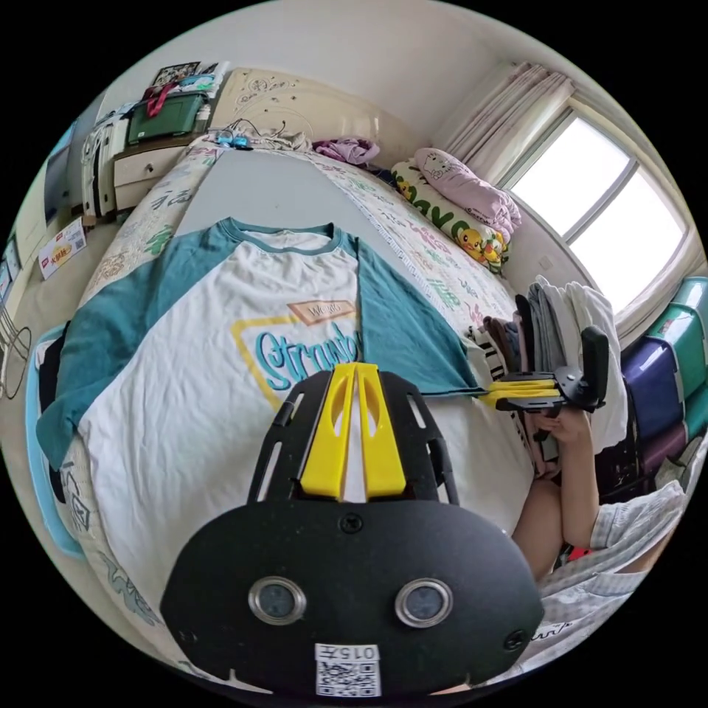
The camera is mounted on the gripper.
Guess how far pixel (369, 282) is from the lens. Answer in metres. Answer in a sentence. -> Pixel (369, 282) has a depth from the camera of 0.308 m.
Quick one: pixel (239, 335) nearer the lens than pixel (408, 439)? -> no
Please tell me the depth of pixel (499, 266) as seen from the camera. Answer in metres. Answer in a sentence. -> The estimated depth of pixel (499, 266) from the camera is 1.086 m.
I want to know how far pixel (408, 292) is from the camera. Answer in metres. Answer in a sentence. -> From where the picture was taken, pixel (408, 292) is about 0.340 m away.
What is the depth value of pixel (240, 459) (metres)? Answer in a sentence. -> The picture puts pixel (240, 459) at a depth of 0.129 m.
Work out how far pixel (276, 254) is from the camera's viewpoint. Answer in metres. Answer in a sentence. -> Relative to the camera, pixel (276, 254) sits at a depth of 0.252 m.
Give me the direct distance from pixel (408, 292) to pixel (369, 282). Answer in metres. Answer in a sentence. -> As the crow flies, pixel (408, 292) to pixel (369, 282) is 0.078 m.
